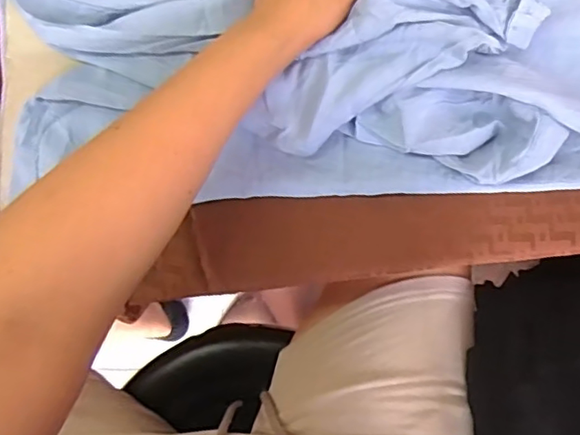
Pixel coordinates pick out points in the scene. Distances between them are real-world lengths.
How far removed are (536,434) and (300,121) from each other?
0.952 feet

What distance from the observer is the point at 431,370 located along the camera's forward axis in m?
0.486

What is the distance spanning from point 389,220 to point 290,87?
12.3cm

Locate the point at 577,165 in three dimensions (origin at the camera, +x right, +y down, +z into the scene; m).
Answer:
(0.213, -0.037, 0.376)

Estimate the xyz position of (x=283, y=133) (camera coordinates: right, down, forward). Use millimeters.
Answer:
(-3, -60, 393)

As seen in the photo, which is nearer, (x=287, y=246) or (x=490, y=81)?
(x=490, y=81)

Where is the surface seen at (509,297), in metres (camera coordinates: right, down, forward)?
(0.202, 0.074, 0.493)

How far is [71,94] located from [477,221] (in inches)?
12.28

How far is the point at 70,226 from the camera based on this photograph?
0.967ft

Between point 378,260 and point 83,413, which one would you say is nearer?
point 378,260

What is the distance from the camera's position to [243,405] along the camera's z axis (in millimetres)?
591

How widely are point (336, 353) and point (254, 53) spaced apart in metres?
0.282

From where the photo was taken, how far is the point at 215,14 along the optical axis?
0.403m

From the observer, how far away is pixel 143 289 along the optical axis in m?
0.440

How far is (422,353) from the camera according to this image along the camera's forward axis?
0.489 meters

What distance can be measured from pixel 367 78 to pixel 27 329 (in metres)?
0.241

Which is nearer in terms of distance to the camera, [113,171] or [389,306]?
[113,171]

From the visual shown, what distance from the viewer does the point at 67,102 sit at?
428 mm

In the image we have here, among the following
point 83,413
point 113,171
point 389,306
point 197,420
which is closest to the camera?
point 113,171

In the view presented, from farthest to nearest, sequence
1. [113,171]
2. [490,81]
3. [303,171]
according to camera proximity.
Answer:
[303,171] > [490,81] > [113,171]

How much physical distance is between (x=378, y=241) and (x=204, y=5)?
0.711 feet

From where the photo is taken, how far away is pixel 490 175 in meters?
0.370

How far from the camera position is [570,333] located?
0.422 metres
